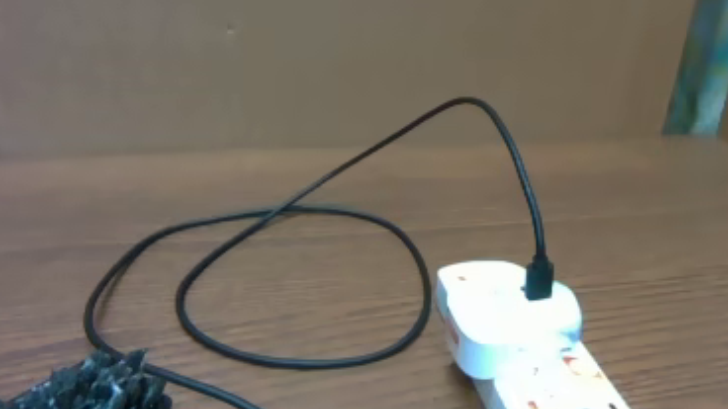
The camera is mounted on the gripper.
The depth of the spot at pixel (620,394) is 36 centimeters.
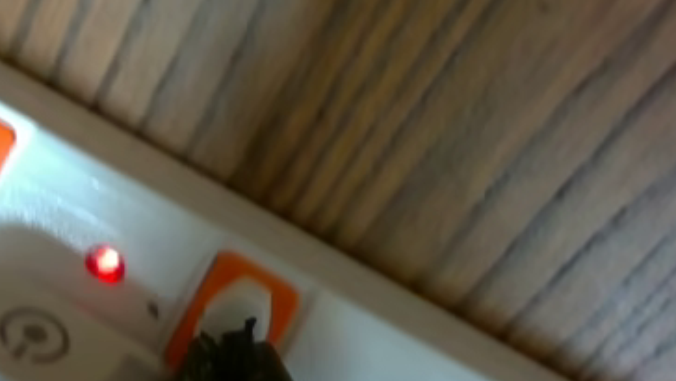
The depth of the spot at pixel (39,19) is 11 centimeters.
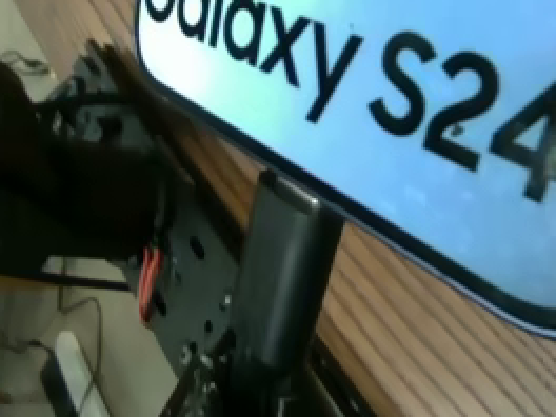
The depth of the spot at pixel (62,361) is 208 centimeters.
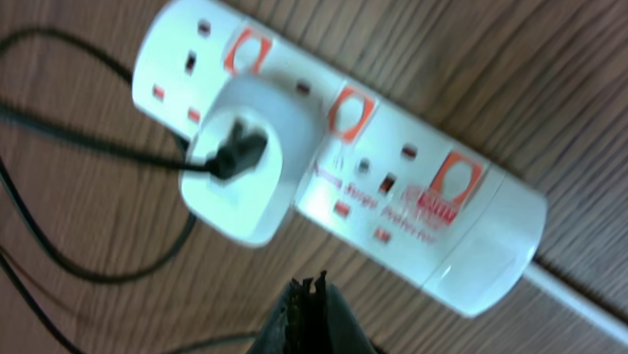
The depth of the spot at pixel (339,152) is 16 centimeters.
